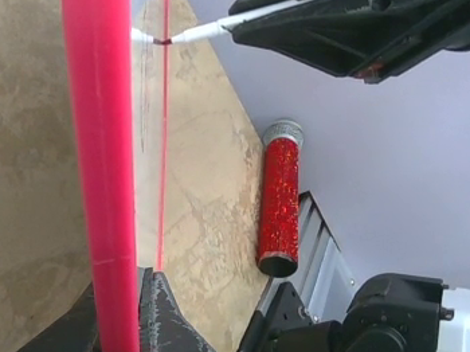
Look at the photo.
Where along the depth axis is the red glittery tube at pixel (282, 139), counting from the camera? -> Maybe 647 millimetres.
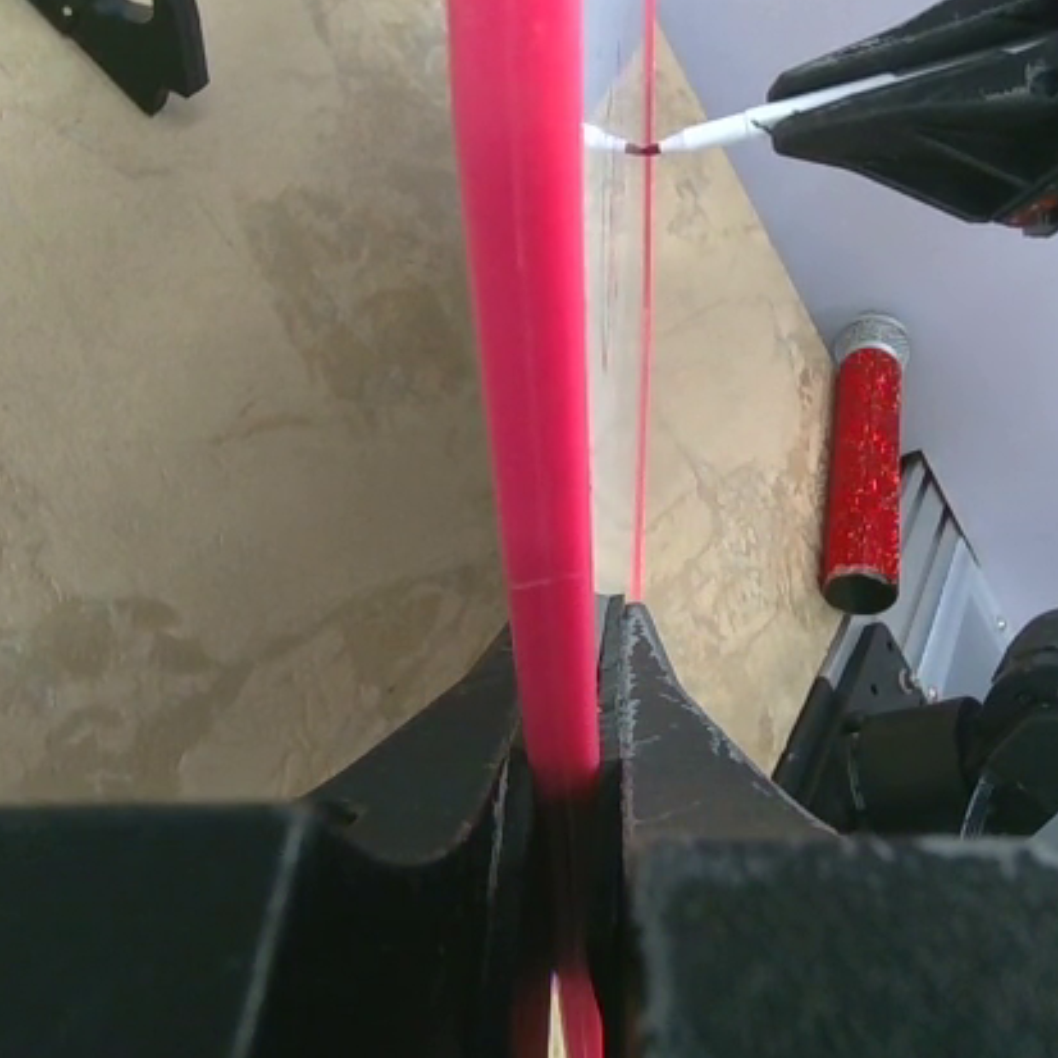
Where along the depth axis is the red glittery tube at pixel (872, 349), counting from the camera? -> Maybe 647 millimetres.
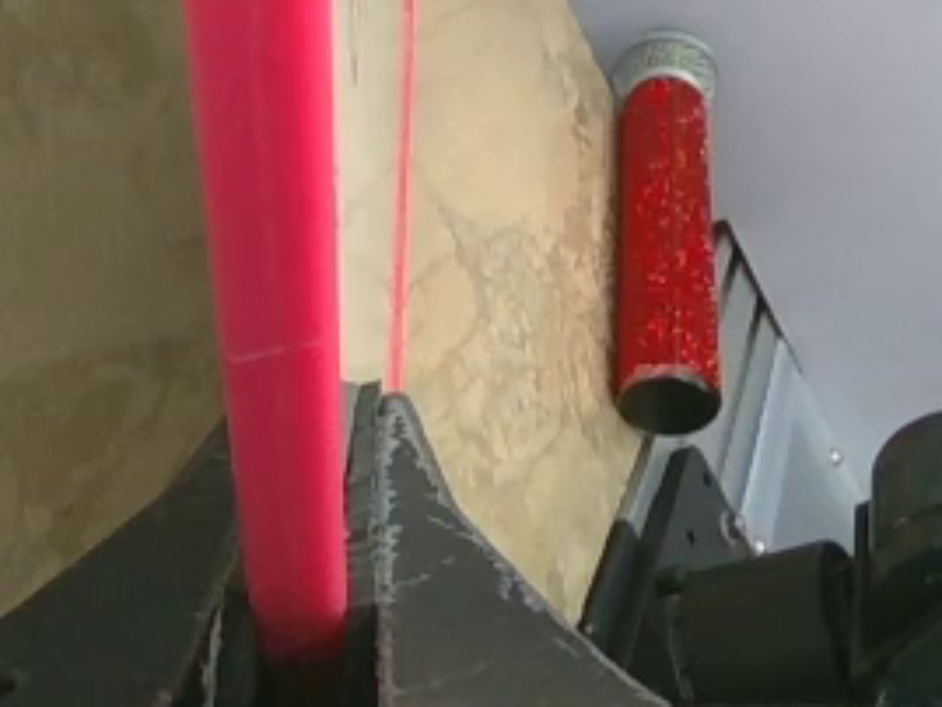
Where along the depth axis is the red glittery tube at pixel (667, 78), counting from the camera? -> Maybe 645 millimetres.
